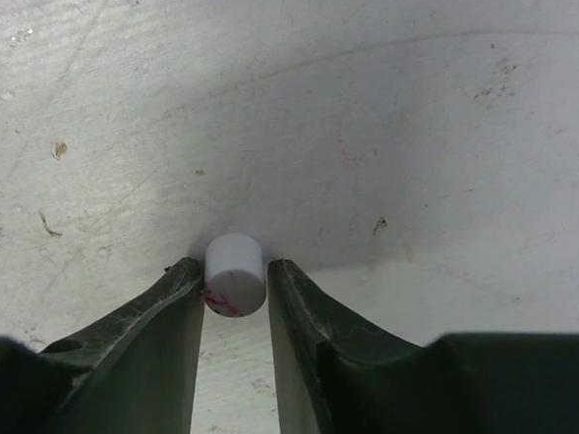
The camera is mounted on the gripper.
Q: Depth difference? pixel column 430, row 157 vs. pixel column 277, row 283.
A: approx. 2.6 cm
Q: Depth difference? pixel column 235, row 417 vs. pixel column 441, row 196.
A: approx. 4.2 cm
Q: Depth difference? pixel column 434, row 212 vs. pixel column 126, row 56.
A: approx. 3.8 cm
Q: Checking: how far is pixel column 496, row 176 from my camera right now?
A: approx. 14.8 cm
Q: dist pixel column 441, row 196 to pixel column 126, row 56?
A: approx. 10.9 cm
